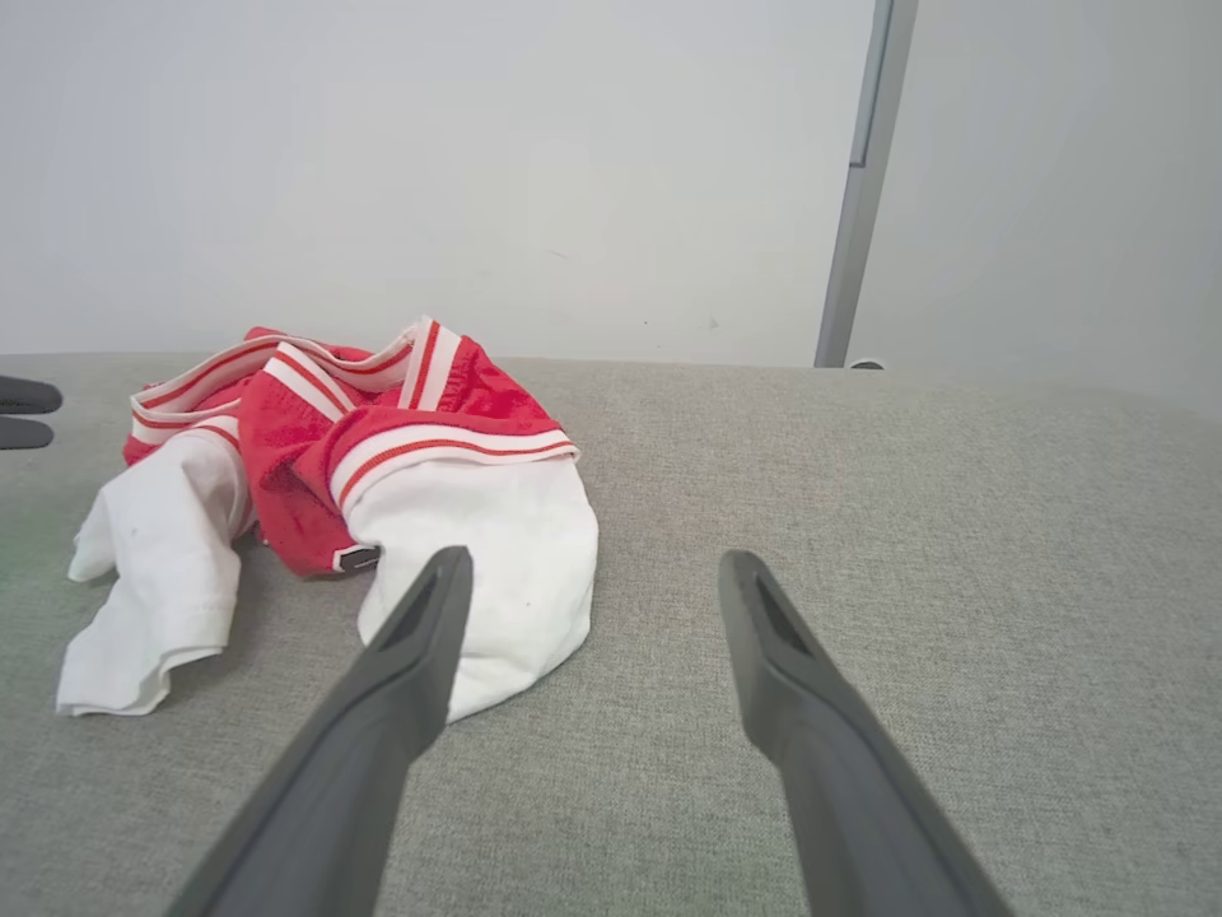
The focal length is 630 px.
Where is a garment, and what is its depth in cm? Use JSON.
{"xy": [405, 454], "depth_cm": 21.2}
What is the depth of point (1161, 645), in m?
0.212
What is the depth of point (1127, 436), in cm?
33.5
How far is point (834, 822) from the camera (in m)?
0.065
